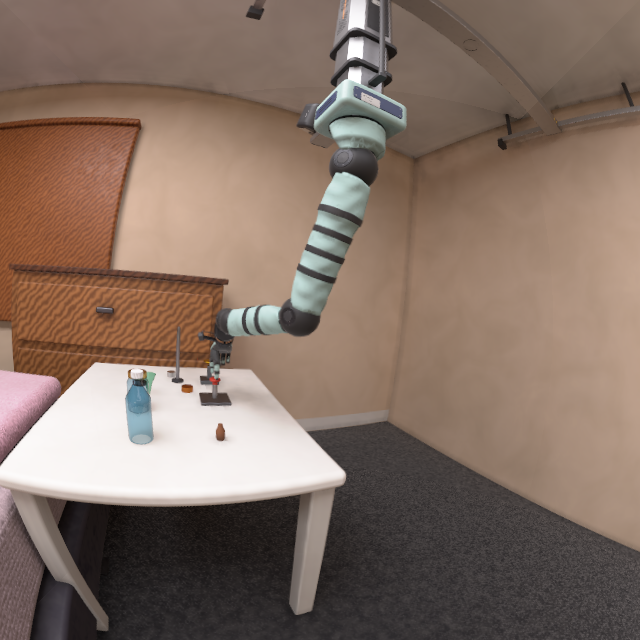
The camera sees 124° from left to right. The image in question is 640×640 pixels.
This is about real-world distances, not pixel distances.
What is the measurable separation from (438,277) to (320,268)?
198.7cm

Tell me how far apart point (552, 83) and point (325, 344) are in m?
2.58

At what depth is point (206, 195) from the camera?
184.5 centimetres

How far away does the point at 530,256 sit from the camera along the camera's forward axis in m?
1.57

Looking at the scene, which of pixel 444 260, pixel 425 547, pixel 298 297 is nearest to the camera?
pixel 298 297

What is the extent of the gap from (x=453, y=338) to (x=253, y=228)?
1727 mm

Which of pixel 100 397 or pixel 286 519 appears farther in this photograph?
pixel 286 519

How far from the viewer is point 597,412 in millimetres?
1085

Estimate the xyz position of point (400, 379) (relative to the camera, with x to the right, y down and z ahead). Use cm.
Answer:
(75.7, 55.9, 268.2)

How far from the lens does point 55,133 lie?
1.18 metres

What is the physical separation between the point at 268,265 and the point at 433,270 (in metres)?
1.38

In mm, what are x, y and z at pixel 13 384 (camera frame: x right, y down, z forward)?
(-1139, 240, 659)

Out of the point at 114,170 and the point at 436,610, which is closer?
the point at 436,610

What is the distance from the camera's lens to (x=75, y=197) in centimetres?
136.5

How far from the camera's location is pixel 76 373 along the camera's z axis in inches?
45.89

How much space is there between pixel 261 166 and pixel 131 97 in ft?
4.00

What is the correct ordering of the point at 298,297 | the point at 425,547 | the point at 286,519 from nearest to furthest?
the point at 298,297 → the point at 425,547 → the point at 286,519

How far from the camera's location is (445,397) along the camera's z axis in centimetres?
217.6

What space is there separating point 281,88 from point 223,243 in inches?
49.36

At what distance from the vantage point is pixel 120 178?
4.895ft

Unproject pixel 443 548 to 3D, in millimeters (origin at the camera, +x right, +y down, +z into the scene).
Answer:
(607, 1123, 1065)

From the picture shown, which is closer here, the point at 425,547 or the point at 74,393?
the point at 74,393

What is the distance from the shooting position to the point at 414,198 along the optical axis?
261.1cm
